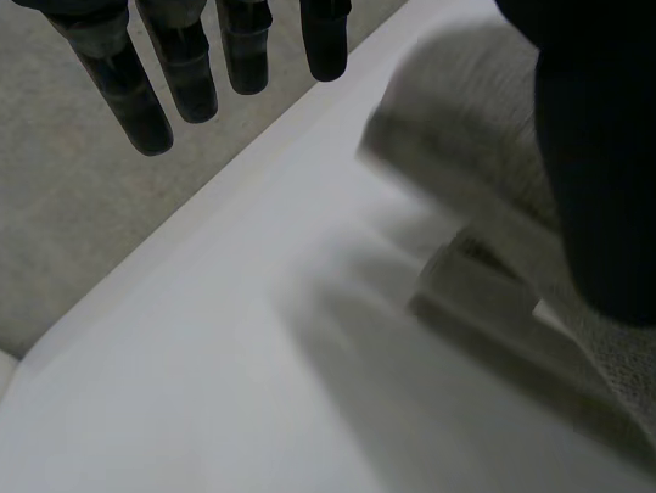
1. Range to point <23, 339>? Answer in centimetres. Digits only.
63.6
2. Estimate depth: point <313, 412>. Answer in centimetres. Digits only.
18.9
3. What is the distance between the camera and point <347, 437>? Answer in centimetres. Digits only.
16.9
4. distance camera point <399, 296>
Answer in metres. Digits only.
0.207
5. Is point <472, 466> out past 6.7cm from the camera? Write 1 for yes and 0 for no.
1
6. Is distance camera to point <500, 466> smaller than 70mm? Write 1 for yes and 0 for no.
0
